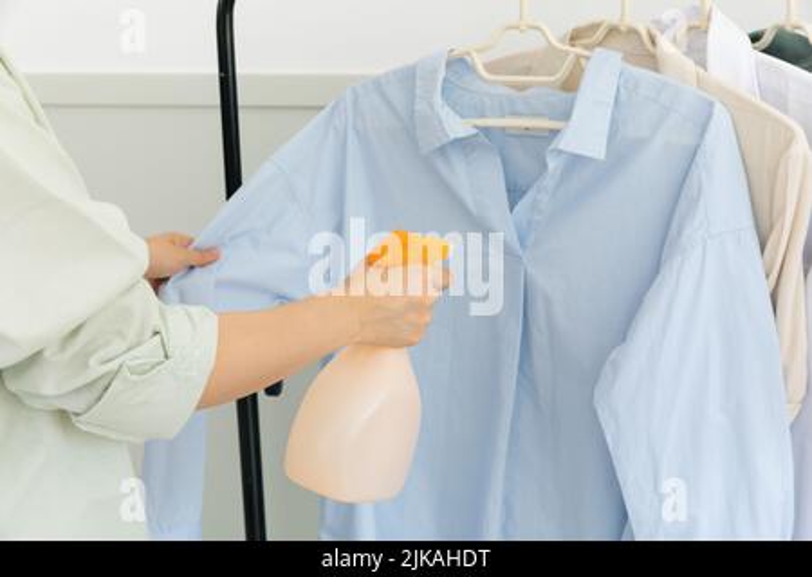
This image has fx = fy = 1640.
From where the picture was taken, the blue shirt sleeve near (704, 374) is about 1.71m away.
The true width of the blue shirt sleeve near (704, 374) is 0.18m.
As far as I can tell, the blue shirt collar is 1.79m from the camera.
A ruler laid along the blue shirt collar would read about 0.22m.
